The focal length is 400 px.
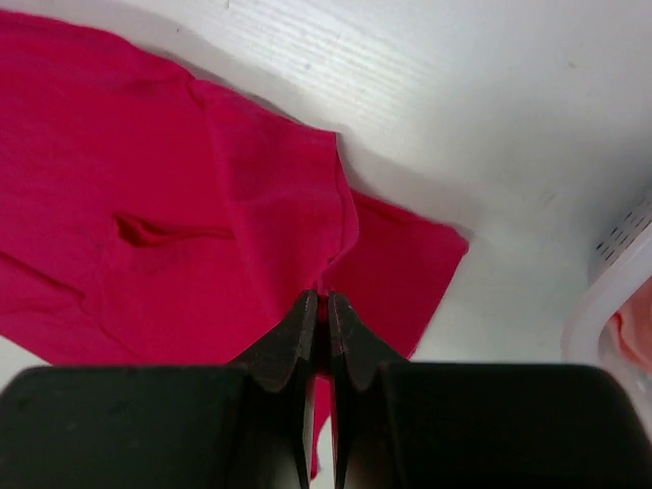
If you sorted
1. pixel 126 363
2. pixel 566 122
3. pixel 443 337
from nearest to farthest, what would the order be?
pixel 566 122 → pixel 443 337 → pixel 126 363

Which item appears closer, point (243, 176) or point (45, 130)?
point (243, 176)

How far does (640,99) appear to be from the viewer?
8.75 inches

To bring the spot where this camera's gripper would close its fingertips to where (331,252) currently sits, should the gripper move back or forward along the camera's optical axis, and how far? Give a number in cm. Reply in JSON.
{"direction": "forward", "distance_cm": 12.0}

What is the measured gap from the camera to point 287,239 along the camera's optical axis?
27.3 cm

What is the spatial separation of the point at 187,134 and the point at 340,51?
123mm

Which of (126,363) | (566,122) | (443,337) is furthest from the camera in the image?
(126,363)

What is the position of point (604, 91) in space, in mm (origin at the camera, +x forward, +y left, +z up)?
(225, -160, 86)

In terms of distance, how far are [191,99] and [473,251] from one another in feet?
0.724

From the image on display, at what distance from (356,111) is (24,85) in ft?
0.822

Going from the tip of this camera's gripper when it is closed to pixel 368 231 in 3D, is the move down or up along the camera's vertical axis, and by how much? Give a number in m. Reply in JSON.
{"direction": "up", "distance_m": 0.028}

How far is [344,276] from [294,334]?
17.9cm

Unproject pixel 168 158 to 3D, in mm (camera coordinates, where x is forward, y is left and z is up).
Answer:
(296, 114, 63)

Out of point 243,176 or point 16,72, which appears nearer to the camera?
point 243,176

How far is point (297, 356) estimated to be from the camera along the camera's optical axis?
0.280 feet

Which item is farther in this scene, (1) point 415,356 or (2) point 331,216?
(1) point 415,356

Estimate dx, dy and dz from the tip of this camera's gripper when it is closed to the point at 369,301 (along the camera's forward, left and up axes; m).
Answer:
(0.131, -0.033, -0.020)

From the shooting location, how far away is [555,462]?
2.8cm

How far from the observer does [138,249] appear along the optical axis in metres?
0.318

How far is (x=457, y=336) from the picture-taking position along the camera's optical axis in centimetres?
29.1

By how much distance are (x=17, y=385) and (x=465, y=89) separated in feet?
0.844

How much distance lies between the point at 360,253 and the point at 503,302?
0.105 metres

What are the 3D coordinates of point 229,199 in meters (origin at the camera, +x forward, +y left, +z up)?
(0.275, 0.063, 0.030)

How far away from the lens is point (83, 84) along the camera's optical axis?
29.0 centimetres

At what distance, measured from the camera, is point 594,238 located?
0.819 ft

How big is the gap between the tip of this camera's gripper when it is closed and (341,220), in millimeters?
123

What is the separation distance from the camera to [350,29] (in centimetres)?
24.3
